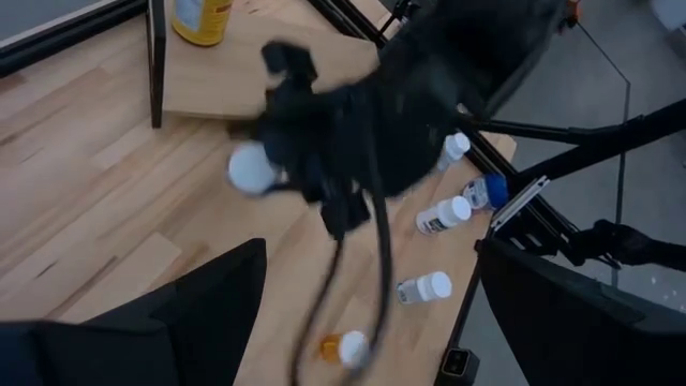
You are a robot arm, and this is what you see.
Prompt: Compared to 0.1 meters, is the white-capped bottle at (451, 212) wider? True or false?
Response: false

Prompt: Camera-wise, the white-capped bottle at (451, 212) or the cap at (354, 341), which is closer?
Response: It looks like the cap is nearer.

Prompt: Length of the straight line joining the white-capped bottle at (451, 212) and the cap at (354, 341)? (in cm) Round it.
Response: Somewhere around 27 centimeters.

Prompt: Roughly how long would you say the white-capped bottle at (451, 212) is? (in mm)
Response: Probably 104 millimeters.

